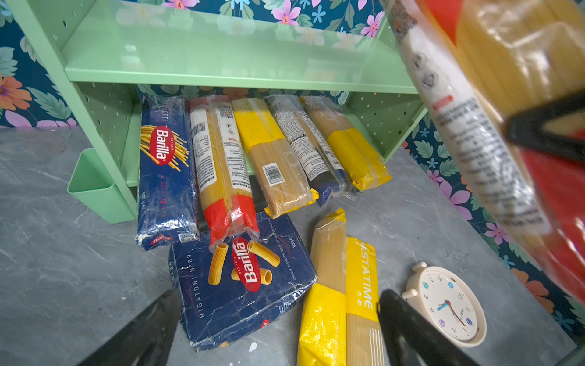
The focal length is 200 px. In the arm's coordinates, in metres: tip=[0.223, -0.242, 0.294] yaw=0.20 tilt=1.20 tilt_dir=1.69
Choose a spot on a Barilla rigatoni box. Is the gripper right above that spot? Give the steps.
Barilla rigatoni box: pixel (242, 284)
Spot straight below the gripper: (241, 355)
Offset right in the image: about -0.011 m
Offset up in the image: about 0.075 m
Image right, in the arm's axes = (cos(yaw), sin(yaw)) = (cos(0.20), sin(0.20)) = (0.980, 0.199)
Image up, in the arm's axes = (-sin(yaw), cos(yaw)) = (-0.199, 0.980)
Move = offset right * image right + offset up * image up = -0.011 * (0.980, 0.199) + 0.075 * (-0.199, 0.980) = (-0.026, 0.071) m
New position = tip + move = (0.223, -0.242) + (-0.026, 0.071) = (0.197, -0.171) m
Length of the move = sqrt((-0.026)^2 + 0.071^2) = 0.076 m
Lined up (within 0.02 m)? 0.076 >= 0.02, so no
